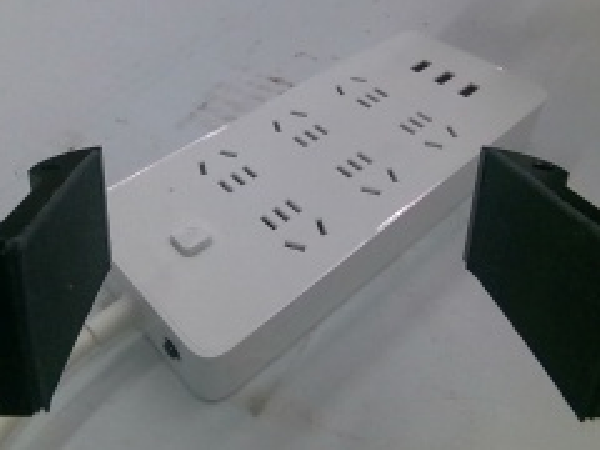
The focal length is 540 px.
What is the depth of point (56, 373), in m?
0.082
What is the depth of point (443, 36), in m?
0.360
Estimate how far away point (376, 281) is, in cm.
21.9
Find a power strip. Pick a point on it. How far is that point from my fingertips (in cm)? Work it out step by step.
Where the fingertips would meet: pixel (288, 187), depth ~ 11.2 cm
Power strip: pixel (271, 216), depth ~ 20.6 cm
Forward = object depth - fingertip depth = 20.6 - 11.2 = 9.4 cm
Right of the fingertips ~ 0.2 cm
Down from the fingertips ~ 1.3 cm
Distance = sqrt(forward**2 + right**2 + down**2) = sqrt(9.4**2 + 0.2**2 + 1.3**2) = 9.5 cm
